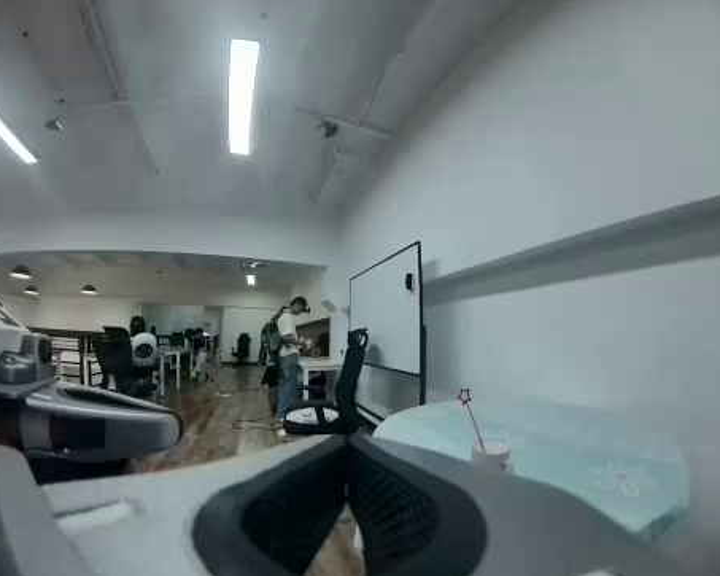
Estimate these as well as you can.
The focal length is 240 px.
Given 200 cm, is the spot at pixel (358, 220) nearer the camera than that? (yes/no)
No.
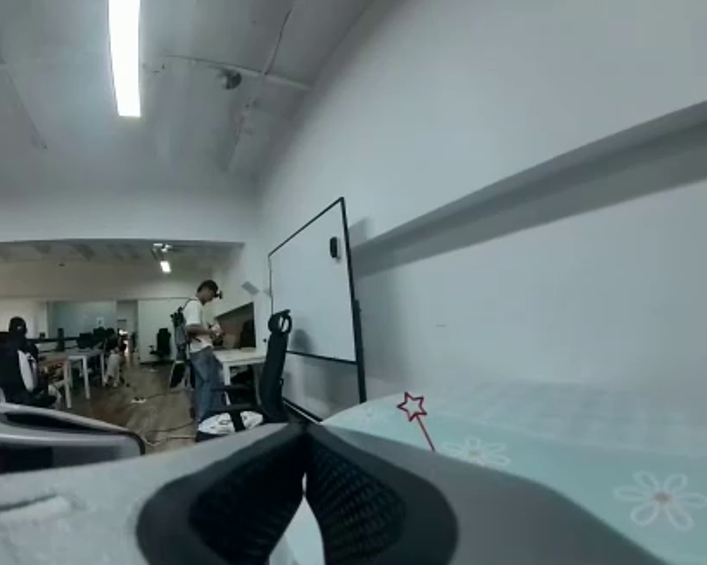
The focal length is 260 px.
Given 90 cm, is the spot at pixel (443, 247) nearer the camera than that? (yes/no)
No.
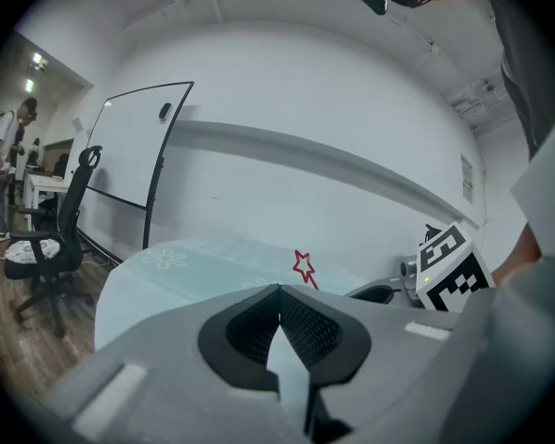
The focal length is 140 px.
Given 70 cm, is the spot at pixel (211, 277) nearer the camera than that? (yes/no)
Yes.
